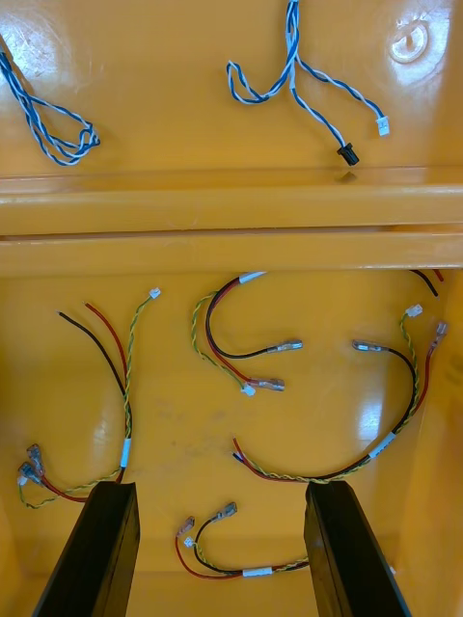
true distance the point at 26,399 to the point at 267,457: 17 cm.
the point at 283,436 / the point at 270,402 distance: 3 cm.
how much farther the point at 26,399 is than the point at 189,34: 7 cm.
